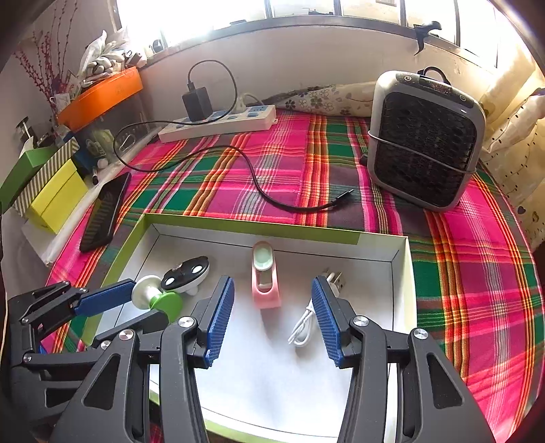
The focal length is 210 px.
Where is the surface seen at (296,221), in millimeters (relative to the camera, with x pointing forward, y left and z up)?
(199, -25, 7)

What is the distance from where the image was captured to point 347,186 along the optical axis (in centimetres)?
22.5

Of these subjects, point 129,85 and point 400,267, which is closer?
point 400,267

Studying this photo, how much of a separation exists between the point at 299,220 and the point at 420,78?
182 mm

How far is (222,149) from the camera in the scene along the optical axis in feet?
1.039

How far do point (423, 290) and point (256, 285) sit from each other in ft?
0.456

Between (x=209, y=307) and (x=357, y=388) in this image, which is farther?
(x=209, y=307)

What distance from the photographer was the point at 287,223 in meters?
0.200

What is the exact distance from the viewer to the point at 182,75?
0.389 meters

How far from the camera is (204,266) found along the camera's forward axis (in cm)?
15.8

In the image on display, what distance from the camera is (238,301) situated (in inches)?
6.15

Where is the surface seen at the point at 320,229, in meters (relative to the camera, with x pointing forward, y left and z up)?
(0.147, -0.035, -0.001)

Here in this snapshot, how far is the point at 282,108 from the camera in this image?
396 mm

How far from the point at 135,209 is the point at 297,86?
1.294 ft

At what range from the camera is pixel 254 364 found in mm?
124

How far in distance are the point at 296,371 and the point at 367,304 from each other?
0.071m

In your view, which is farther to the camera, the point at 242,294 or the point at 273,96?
the point at 273,96

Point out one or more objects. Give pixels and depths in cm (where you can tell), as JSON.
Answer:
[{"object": "grey fan heater", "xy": [424, 139], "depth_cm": 13.9}, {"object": "black charger", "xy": [196, 102], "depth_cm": 33.9}, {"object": "white power strip", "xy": [218, 127], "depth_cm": 35.4}, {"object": "black cable", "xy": [255, 179]}, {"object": "floral cloth", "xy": [327, 97], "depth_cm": 33.0}, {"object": "shallow box", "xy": [258, 229], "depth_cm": 16.3}]
